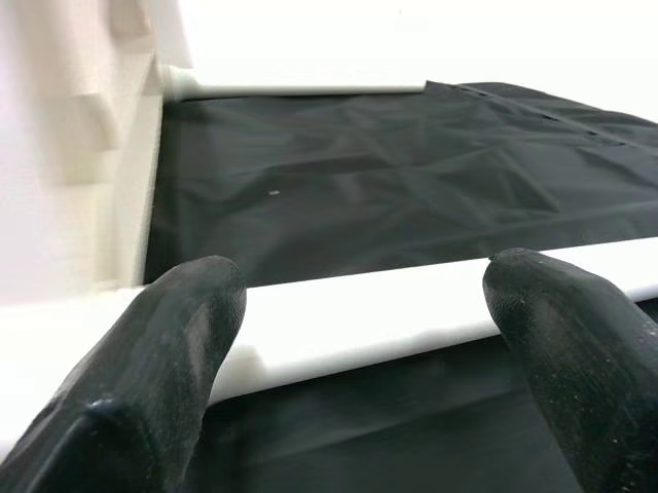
Q: Is the camera more than 20cm away from point (250, 376)?
A: no
Q: How much distance lies between point (324, 210) and point (250, 376), point to point, in cm? Number only.
A: 14.9
Q: How far away does point (220, 329) sit from the point where this was shot, in cm? Number only.
A: 8.3
Q: What's the camera's distance to point (195, 128), in cm? Number only.
A: 41.3
Q: Not the pixel distance, the real one: how far is point (393, 448) from point (220, 329), in cm? Number only.
A: 7.8
Q: Quick sanity check: point (393, 448) more than 20cm out from the camera?
A: no
